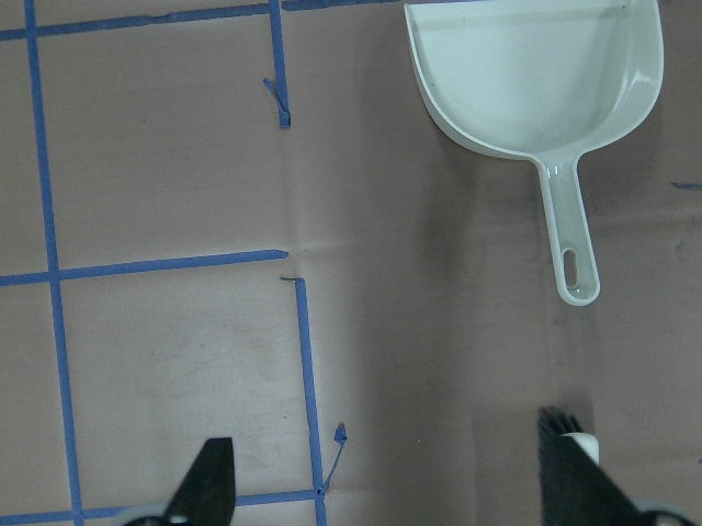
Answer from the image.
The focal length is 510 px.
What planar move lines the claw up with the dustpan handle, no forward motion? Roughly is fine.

The lateral and vertical move bringing the gripper in line with the dustpan handle is 16 cm to the right and 6 cm up.

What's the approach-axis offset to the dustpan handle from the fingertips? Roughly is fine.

The fingertips would draw even with the dustpan handle after a forward move of 27 cm.

